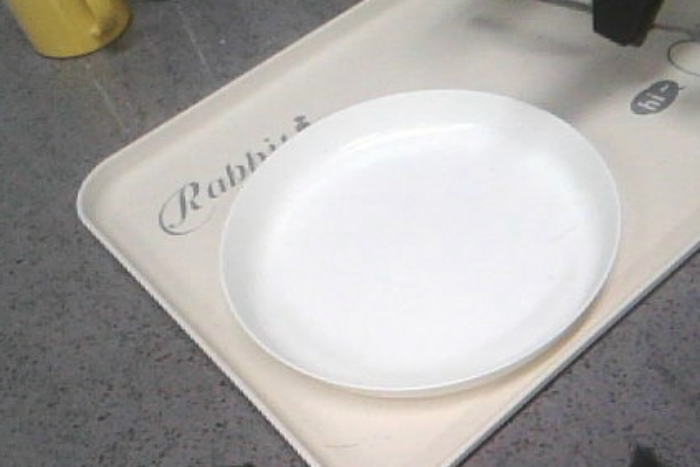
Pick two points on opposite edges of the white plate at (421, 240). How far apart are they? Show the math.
Physical span ≈ 18.0 cm
Edges: (224, 243), (616, 243)
Apparent span = 616 - 224 = 392 px
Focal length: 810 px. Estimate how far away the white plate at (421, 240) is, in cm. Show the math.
Depth = focal length * physical span / apparent span = 810 * 18.0 / 392 = 37.2 cm
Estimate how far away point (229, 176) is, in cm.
43.5
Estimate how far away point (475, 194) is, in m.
0.398
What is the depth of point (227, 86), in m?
0.463
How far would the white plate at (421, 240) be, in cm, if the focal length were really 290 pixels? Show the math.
Depth = focal length * physical span / apparent span = 290 * 18.0 / 392 = 13.3 cm
